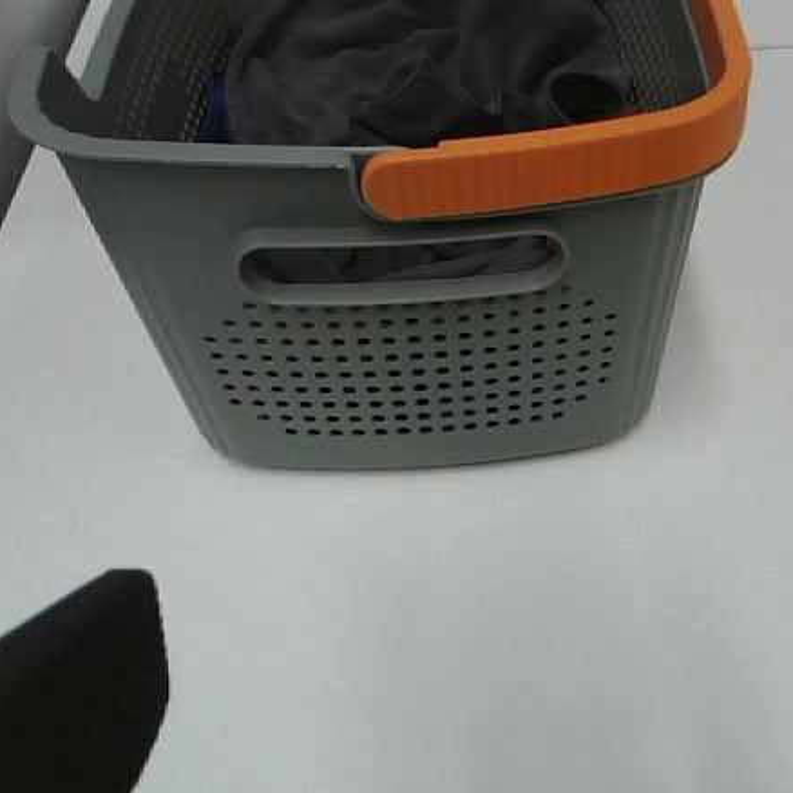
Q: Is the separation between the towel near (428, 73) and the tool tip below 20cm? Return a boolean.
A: false
